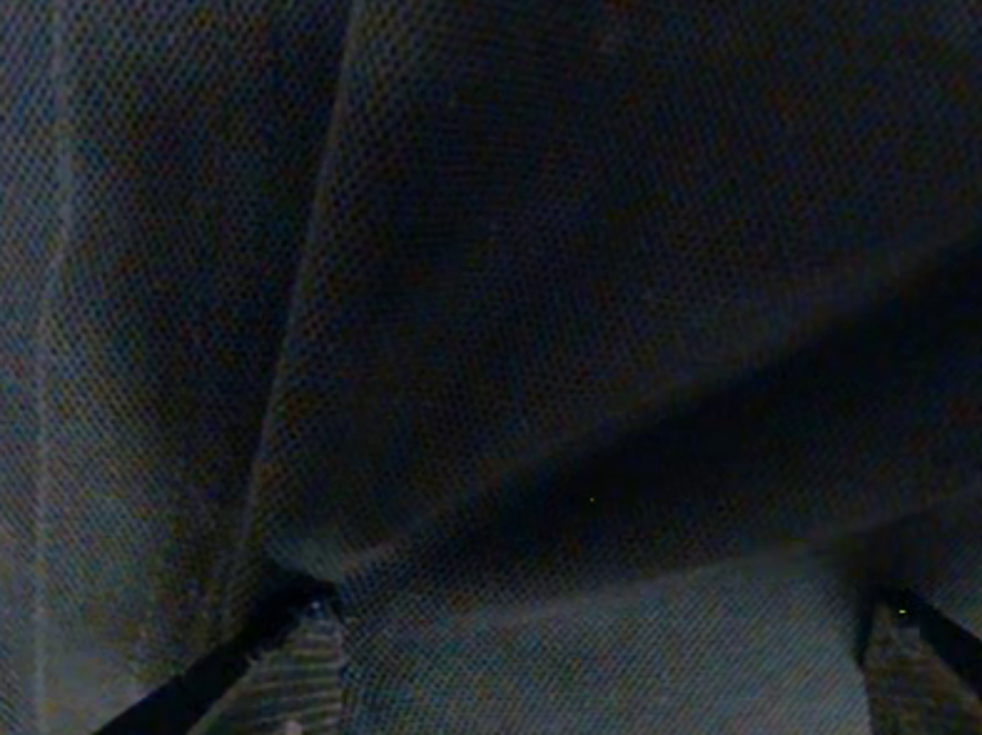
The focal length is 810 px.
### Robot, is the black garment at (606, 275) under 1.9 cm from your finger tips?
No.

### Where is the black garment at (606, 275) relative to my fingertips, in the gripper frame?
0.3 cm right; 4.2 cm up; 0.7 cm forward.

